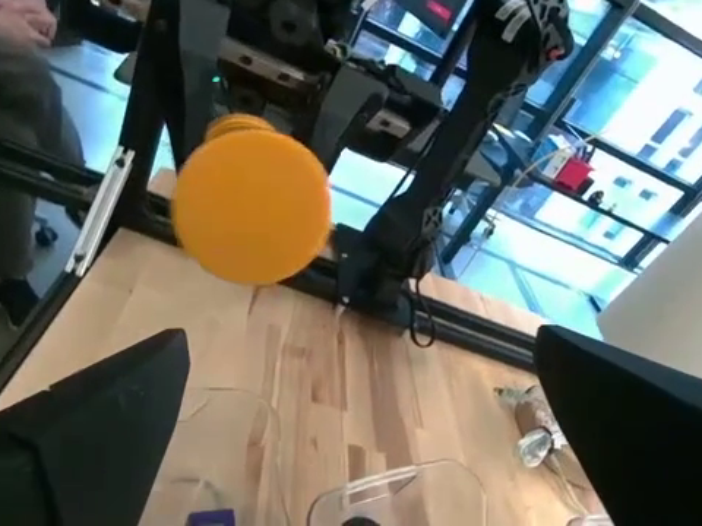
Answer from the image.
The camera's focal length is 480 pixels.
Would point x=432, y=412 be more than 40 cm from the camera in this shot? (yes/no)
Yes
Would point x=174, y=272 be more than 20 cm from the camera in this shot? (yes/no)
Yes
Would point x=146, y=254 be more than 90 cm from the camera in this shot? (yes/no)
No
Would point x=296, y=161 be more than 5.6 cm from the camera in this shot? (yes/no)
Yes
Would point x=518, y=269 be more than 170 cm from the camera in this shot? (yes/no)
Yes
